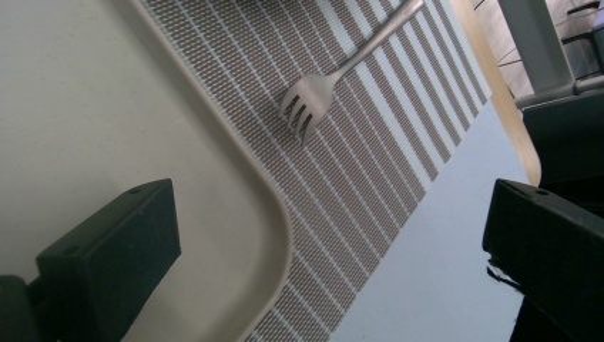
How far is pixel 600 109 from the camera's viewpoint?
1868mm

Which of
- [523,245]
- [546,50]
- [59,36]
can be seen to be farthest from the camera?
[546,50]

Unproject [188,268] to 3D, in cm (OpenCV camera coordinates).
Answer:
(-4.2, 3.7, 11.6)

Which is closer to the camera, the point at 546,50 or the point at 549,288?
the point at 549,288

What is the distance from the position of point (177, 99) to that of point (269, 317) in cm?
10.0

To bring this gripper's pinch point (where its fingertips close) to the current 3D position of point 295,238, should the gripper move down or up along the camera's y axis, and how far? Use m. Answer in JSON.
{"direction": "down", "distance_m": 0.026}

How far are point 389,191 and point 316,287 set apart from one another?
0.076 metres

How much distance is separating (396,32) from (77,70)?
191 mm

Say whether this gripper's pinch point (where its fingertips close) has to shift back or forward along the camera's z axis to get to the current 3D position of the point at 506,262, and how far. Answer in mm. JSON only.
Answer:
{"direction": "back", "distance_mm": 27}

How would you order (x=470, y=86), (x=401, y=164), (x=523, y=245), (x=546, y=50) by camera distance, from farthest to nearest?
(x=546, y=50) → (x=470, y=86) → (x=401, y=164) → (x=523, y=245)

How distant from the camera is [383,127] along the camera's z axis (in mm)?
196

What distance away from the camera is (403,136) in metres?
0.207

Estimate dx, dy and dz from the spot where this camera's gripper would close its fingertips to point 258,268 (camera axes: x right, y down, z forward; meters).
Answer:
(-0.027, 0.034, 0.017)

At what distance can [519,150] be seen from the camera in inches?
13.35

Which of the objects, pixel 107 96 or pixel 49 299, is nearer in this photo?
pixel 49 299

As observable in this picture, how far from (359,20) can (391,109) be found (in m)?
0.059

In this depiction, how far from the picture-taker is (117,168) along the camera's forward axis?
106 mm

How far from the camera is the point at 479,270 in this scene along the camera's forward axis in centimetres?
24.3

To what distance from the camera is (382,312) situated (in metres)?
0.178

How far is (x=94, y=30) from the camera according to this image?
10.6 centimetres

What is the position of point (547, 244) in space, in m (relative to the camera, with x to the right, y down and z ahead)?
(0.059, 0.018, 0.073)

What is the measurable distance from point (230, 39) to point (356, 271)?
0.134 metres

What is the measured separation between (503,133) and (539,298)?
26.9 centimetres

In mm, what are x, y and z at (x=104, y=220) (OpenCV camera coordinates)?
(-41, 10, 64)

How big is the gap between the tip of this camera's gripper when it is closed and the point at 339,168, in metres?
0.059

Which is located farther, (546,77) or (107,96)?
(546,77)

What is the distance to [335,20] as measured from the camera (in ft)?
0.590
